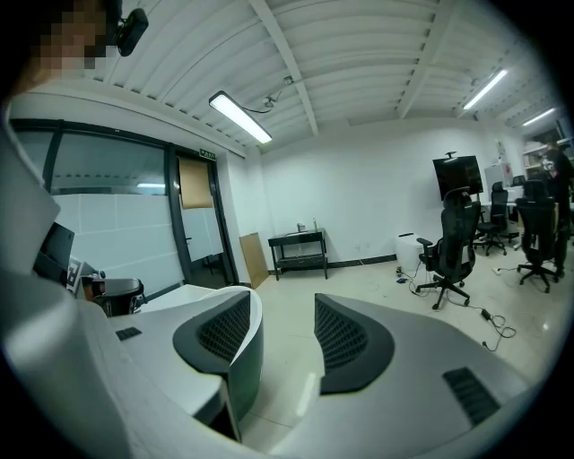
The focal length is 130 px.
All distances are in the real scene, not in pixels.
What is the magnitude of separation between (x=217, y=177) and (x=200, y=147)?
626 millimetres

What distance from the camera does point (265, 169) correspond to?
9.219ft

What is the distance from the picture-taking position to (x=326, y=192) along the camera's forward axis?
242.5 cm

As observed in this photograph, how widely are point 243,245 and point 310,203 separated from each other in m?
1.464

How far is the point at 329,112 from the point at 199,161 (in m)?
2.444

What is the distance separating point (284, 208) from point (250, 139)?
1.576m

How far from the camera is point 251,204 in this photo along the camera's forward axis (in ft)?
9.083

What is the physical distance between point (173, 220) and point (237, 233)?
1044mm

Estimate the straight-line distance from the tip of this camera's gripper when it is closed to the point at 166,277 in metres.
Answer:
2.042

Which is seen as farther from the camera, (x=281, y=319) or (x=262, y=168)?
(x=262, y=168)

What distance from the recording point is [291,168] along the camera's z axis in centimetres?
260.1

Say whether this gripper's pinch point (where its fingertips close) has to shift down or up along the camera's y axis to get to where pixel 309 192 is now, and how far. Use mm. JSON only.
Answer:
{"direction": "up", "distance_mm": 743}

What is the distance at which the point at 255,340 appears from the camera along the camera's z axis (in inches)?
22.78

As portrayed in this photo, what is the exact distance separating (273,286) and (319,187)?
1998 mm

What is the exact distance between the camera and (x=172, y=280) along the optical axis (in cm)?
142.2

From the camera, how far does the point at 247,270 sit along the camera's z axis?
2283 millimetres

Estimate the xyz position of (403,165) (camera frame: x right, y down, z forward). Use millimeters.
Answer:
(2120, -1123, 1841)

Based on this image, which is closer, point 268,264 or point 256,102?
point 256,102

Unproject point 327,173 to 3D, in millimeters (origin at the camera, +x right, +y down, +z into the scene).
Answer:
(805, -1021, 2372)

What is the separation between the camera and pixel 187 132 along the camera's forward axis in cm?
150.7

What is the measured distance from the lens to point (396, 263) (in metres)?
1.976

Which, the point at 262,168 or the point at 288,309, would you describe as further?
the point at 262,168

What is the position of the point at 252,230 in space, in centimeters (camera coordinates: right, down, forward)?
(-64.4, 5.6, 266.7)

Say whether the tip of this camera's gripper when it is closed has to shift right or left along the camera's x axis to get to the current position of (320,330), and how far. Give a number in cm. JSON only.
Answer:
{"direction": "right", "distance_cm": 3.3}

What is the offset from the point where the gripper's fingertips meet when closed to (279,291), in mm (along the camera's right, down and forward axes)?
(-79, 980, 1967)

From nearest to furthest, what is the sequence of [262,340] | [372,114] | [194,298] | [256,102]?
[262,340] → [194,298] → [256,102] → [372,114]

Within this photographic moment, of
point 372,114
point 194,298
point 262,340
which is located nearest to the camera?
point 262,340
